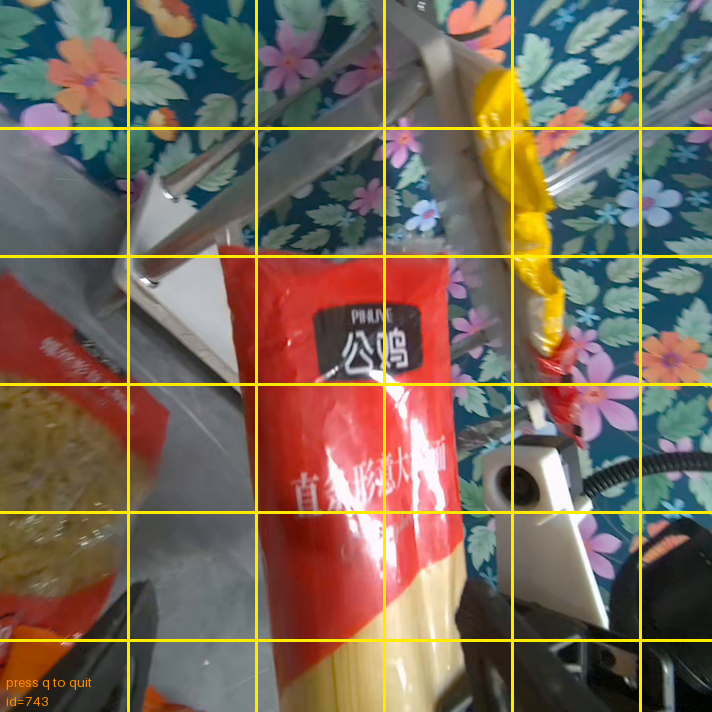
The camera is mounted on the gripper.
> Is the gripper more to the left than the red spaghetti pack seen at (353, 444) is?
Yes.
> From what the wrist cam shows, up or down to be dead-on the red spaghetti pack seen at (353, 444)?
Up.
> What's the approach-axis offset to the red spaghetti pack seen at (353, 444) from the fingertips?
0.040 meters.
